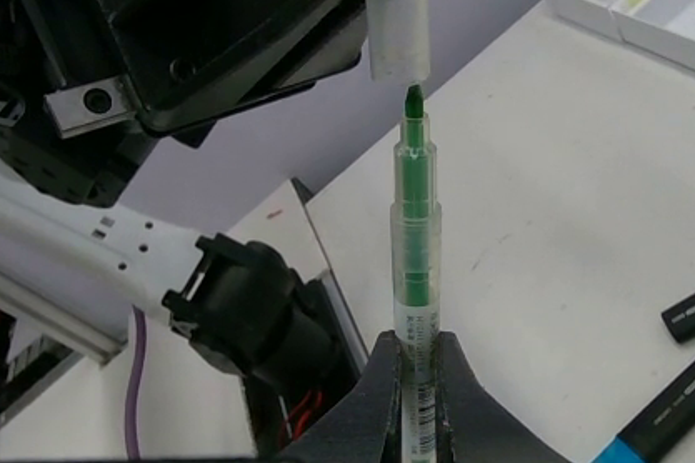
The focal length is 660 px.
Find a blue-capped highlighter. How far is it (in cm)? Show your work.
Position in the image: (672, 413)
Opposite edges: (649, 406), (680, 438)
Size in pixels = √((680 − 649)² + (438 − 406)²) = 45 px
Physical size ≈ 2.3 cm
Depth = focal length × physical size ÷ size in pixels = 660 × 2.3 ÷ 45 = 33.7 cm
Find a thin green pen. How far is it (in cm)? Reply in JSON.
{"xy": [417, 212], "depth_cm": 12.4}
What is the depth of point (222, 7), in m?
0.126
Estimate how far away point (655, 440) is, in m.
0.356
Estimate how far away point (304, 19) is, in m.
0.110
